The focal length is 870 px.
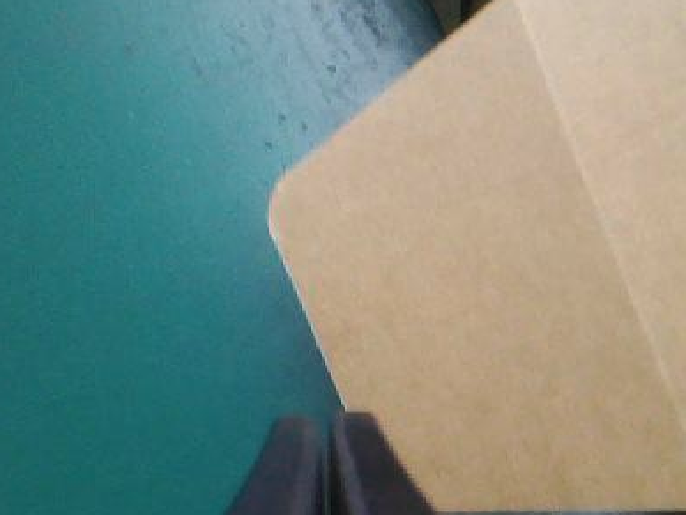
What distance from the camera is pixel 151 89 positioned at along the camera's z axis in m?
0.38

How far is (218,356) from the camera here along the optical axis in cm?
35.3

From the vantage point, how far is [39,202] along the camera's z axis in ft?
1.23

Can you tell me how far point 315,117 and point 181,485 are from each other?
0.527 ft

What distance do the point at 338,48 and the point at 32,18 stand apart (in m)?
0.14

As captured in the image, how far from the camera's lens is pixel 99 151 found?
377 mm

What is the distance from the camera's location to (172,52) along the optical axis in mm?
385

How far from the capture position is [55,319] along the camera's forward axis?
0.36 meters

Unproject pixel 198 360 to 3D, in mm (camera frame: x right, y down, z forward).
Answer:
(-59, 42, 354)

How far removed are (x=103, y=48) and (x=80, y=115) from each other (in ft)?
0.11

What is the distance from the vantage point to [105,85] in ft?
1.26

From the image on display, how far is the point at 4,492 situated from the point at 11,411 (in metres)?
0.03

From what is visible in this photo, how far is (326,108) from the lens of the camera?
0.37 m

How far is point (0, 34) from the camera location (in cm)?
39.4

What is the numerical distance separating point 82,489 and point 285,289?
11.3 cm

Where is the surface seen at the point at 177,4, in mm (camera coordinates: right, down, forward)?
(-74, -114, 390)

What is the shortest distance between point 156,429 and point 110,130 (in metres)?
0.13

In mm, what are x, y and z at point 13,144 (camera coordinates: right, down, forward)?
(-145, -50, 382)
